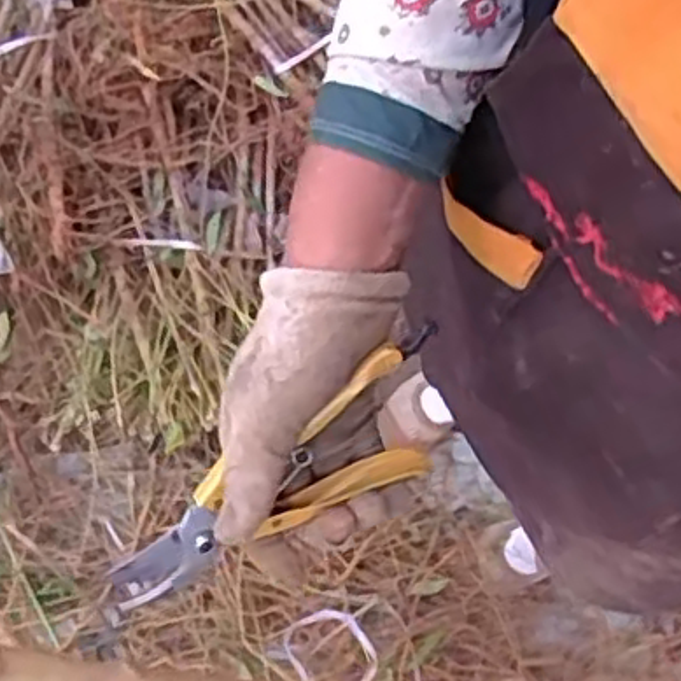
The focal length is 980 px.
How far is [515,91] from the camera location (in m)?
0.345

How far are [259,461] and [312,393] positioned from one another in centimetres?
3.7

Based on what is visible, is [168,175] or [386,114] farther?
[168,175]

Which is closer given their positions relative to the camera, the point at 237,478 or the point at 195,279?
the point at 237,478

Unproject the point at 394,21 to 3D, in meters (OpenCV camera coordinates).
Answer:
(0.023, -0.133, 0.412)

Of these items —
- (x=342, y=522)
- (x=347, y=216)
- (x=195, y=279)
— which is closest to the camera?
(x=347, y=216)

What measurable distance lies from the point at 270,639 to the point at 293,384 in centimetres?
99.8

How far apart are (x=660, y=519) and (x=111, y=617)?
3.261ft

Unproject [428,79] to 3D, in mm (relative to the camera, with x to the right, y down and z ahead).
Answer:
(37, -111, 419)

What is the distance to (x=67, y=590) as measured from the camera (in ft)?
4.562

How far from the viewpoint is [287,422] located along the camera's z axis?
0.421 meters

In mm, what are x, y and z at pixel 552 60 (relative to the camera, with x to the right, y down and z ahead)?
(65, -86, 301)

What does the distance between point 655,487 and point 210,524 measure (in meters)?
0.241

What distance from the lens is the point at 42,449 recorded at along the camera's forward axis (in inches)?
56.77

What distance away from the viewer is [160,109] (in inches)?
57.09

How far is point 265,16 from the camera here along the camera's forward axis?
1.501 m

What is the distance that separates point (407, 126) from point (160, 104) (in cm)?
110.0

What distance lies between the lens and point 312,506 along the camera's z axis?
0.474 meters

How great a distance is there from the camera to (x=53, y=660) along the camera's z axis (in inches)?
15.10

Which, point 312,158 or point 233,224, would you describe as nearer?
point 312,158

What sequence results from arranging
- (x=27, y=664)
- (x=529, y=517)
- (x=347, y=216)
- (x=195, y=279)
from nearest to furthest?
1. (x=27, y=664)
2. (x=347, y=216)
3. (x=529, y=517)
4. (x=195, y=279)

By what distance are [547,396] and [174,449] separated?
0.943m

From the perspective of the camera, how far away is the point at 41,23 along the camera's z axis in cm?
150.3
